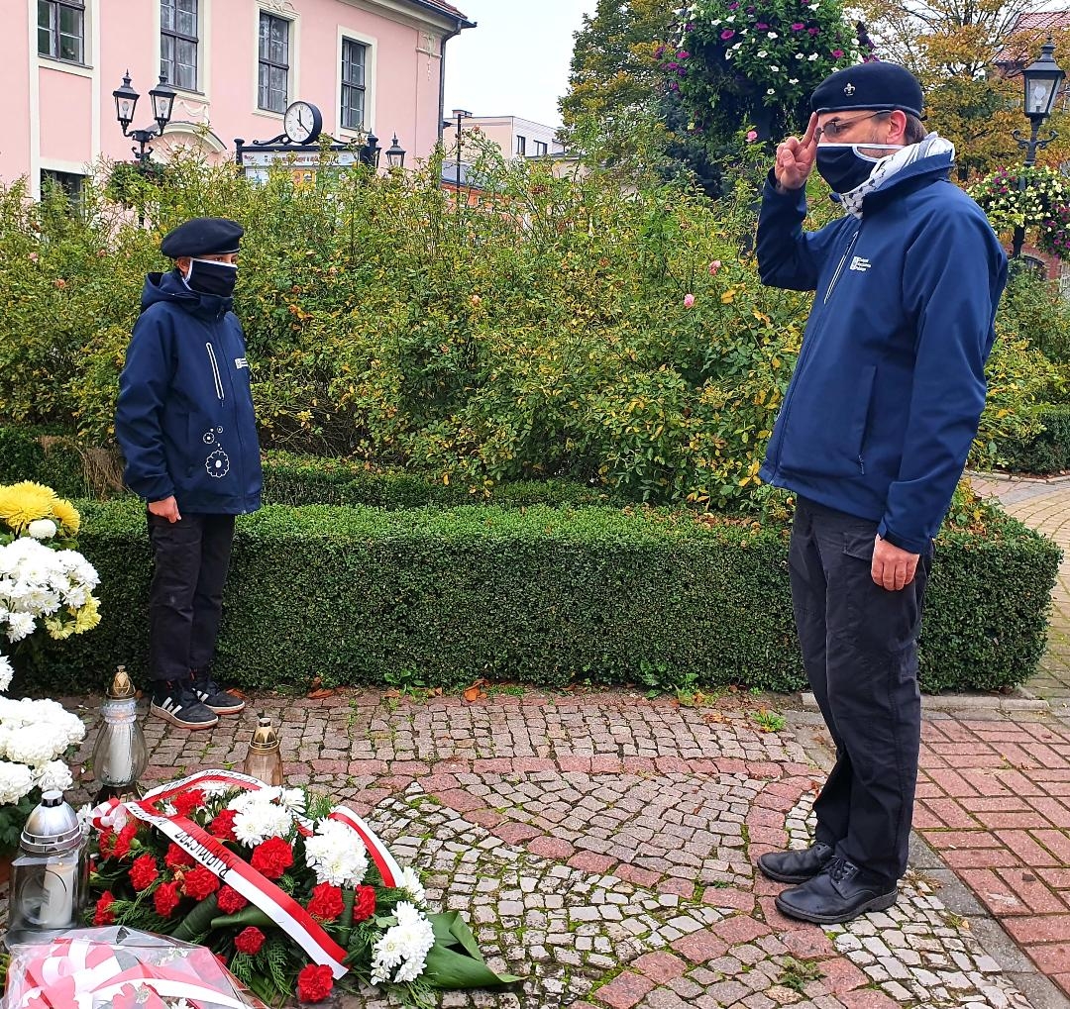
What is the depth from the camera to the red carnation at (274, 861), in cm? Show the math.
Edge pixels: (273, 836), (273, 880)
Physical size across the line of sight: about 11.8 cm
Size in the image = 880 - 836 = 44 px
Focal length: about 1080 px
Depth = focal length * physical size / size in the image = 1080 * 11.8 / 44 = 289.6 cm
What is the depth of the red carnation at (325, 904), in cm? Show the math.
Edge pixels: (325, 882), (325, 921)
Physical size across the line of sight: about 10.6 cm
Size in the image = 921 - 882 = 39 px
Depth = focal length * physical size / size in the image = 1080 * 10.6 / 39 = 293.5 cm
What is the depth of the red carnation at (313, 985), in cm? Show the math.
Edge pixels: (314, 964), (314, 1003)
Physical size across the line of sight: about 10.1 cm
Size in the image = 1003 - 964 = 39 px
Depth = focal length * physical size / size in the image = 1080 * 10.1 / 39 = 279.7 cm
